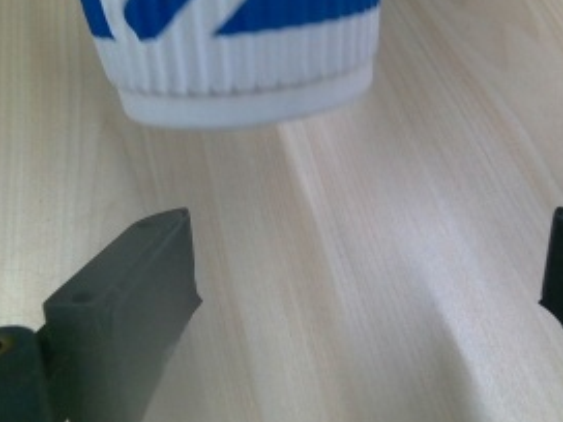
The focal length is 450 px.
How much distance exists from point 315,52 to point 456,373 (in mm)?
109

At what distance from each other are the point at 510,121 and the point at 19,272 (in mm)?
192

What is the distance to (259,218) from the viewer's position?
16.7 centimetres

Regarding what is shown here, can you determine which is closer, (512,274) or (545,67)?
(512,274)

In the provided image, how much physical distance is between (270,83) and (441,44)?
14.4 centimetres

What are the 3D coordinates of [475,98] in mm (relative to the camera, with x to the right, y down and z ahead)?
(80, -47, 177)

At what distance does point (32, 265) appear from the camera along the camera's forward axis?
0.171 m

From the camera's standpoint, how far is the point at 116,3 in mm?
74

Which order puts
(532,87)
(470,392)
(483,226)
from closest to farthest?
(470,392) < (483,226) < (532,87)

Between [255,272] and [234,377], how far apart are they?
35 millimetres

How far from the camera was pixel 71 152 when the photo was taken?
19.1 cm

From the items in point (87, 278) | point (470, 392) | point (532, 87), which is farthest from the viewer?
point (532, 87)

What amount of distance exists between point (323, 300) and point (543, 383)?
7.2 cm

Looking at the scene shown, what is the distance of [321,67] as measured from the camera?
0.079 meters

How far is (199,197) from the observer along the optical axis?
0.571 feet

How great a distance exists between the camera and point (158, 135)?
189mm

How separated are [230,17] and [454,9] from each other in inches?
6.59

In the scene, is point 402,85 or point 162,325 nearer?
point 162,325

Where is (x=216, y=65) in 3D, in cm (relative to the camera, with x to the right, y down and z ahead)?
(-1.1, -2.4, 7.6)

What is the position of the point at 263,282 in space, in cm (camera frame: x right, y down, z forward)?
(-0.6, 2.4, 15.6)

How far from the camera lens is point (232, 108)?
3.14 inches

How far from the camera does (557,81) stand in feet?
0.574

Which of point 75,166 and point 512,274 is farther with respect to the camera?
point 75,166
